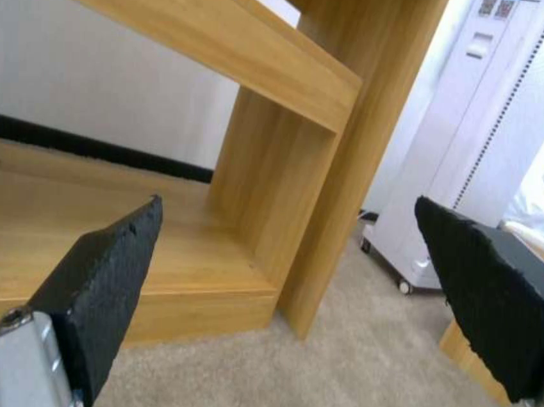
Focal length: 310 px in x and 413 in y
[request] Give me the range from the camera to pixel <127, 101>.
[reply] The depth is 38.2 inches.
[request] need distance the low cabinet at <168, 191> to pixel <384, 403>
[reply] Approximately 26.8 inches.
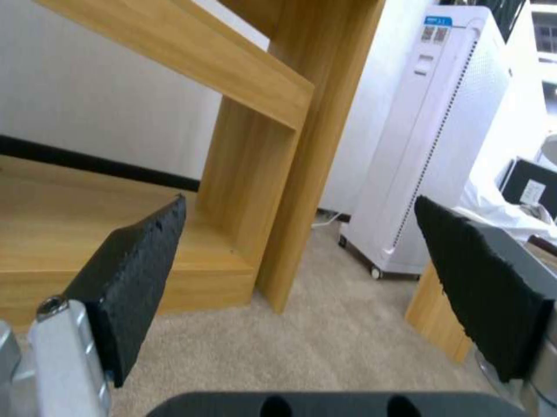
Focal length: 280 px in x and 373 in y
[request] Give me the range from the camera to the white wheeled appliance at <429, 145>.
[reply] The depth is 49.5 inches.
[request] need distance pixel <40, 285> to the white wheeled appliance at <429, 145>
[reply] Approximately 54.0 inches.
